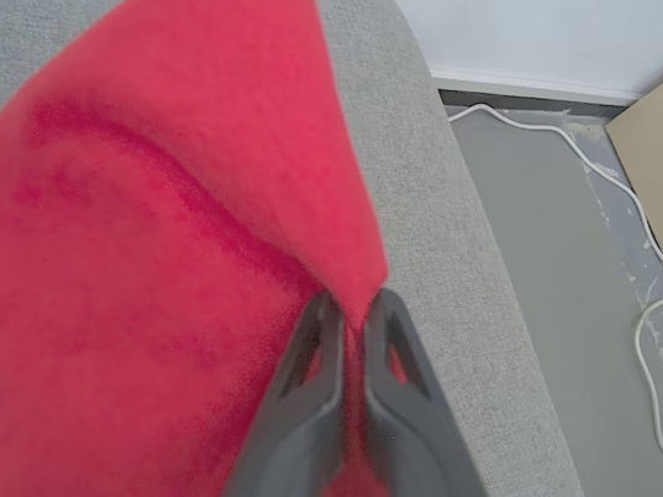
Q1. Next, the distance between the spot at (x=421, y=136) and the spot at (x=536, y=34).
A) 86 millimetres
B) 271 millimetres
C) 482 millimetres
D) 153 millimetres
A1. C

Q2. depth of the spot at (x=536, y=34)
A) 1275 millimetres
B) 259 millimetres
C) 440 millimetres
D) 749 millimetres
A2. D

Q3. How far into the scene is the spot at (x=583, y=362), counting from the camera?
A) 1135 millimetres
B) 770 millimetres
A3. B

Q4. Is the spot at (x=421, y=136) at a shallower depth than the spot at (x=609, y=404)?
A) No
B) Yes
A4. B

